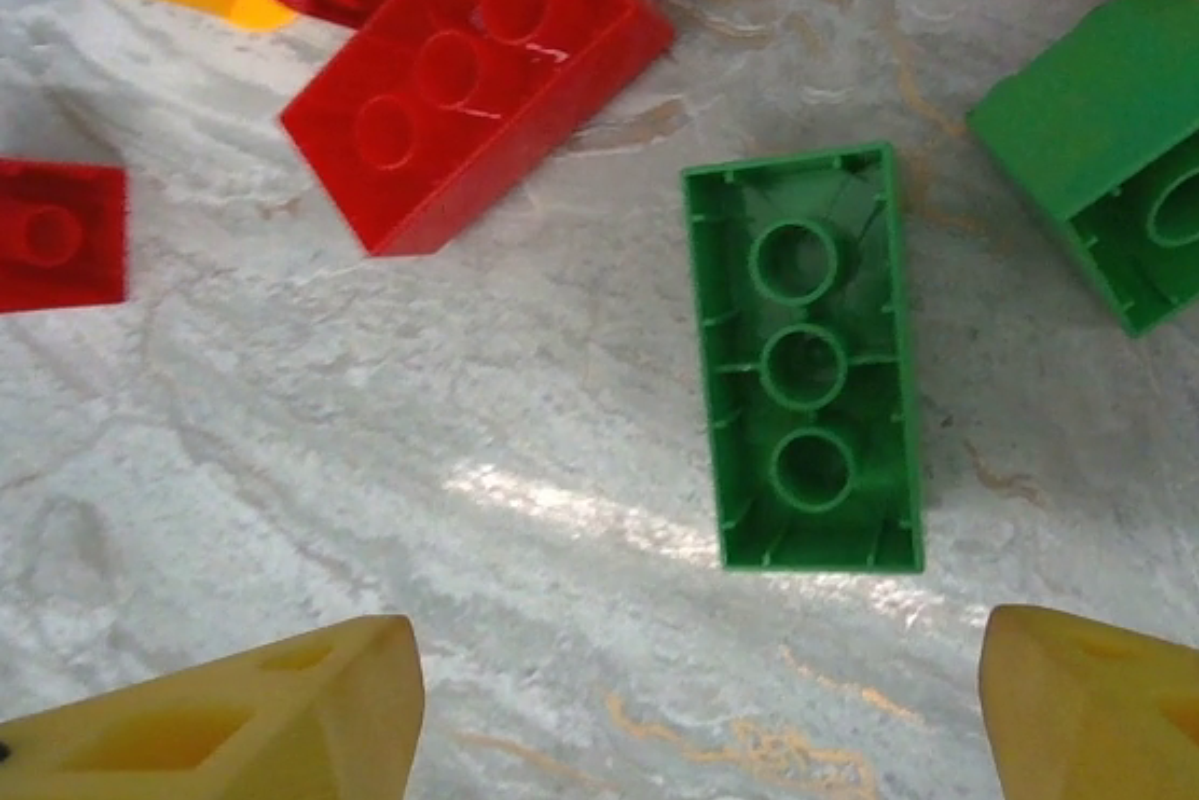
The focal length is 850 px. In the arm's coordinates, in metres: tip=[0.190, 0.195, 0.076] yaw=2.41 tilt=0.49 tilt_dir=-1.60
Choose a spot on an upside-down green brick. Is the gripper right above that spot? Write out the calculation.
Upside-down green brick: at (805, 356)
Spot straight below the gripper: (787, 538)
Offset right in the picture ~ 0.002 m
Offset up in the picture ~ 0.028 m
Picture right, in the arm's axes = (cos(yaw), sin(yaw)) = (cos(2.41), sin(2.41)) = (-0.744, 0.668)
Picture up, in the arm's axes = (-sin(yaw), cos(yaw)) = (-0.668, -0.744)
Move = offset right * picture right + offset up * picture up = 0.002 * (-0.744, 0.668) + 0.028 * (-0.668, -0.744) = (-0.020, -0.019) m
Target = tip + move = (0.190, 0.195) + (-0.020, -0.019) = (0.170, 0.176) m
Length of the move = sqrt((-0.020)**2 + (-0.019)**2) = 0.028 m
Lined up (within 0.02 m)? 0.028 >= 0.02, so no
